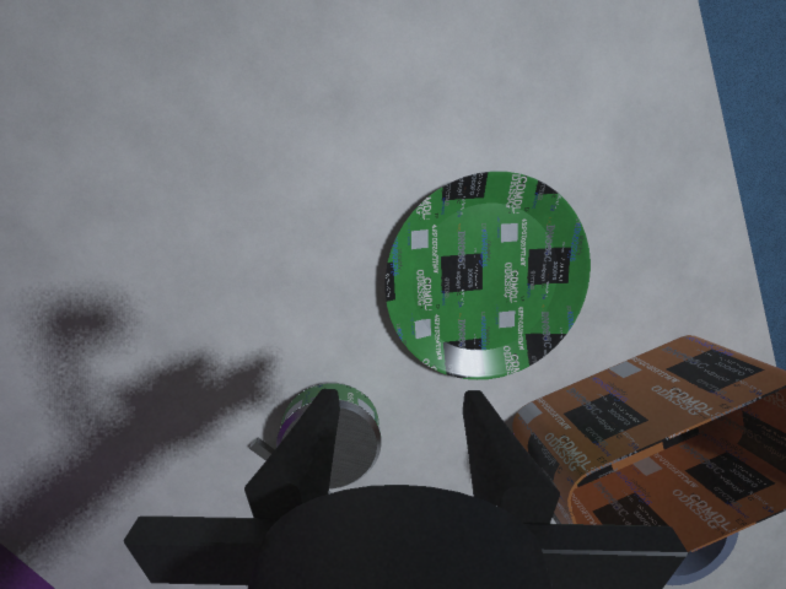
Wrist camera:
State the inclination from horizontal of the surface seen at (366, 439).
0 deg.
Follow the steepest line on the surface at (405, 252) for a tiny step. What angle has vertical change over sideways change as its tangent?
23 deg.
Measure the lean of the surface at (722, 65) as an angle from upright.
90 deg.
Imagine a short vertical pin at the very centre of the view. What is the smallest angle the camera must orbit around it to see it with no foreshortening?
74 deg.
